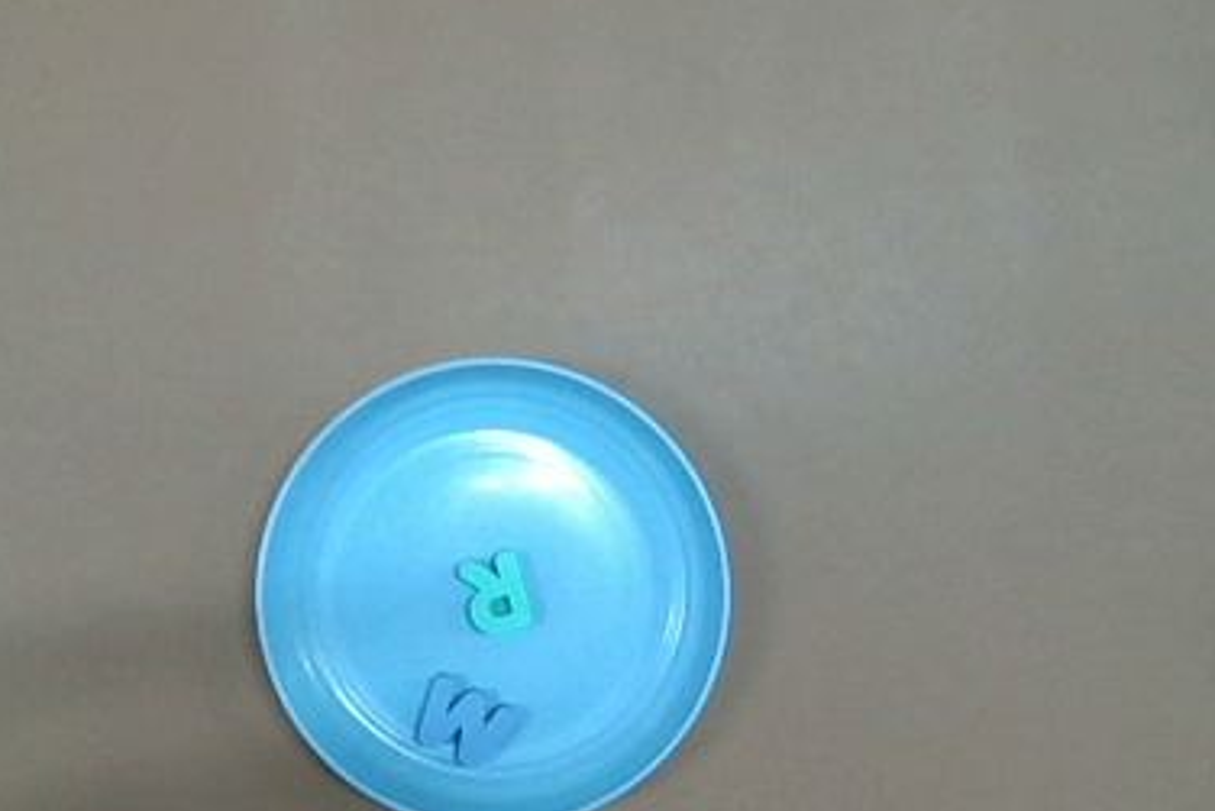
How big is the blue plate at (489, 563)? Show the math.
Physical span ~ 19.8 cm
Edges: (327, 428), (660, 762)
Apparent span = sqrt((660 - 327)**2 + (762 - 428)**2) = 472 px
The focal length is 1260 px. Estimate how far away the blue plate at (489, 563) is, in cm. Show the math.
Depth = focal length * physical span / apparent span = 1260 * 19.8 / 472 = 52.9 cm
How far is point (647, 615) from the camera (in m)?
0.54
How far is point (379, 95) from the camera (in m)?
0.55
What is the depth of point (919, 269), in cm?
54.4
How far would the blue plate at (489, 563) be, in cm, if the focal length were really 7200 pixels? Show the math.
Depth = focal length * physical span / apparent span = 7200 * 19.8 / 472 = 302.0 cm
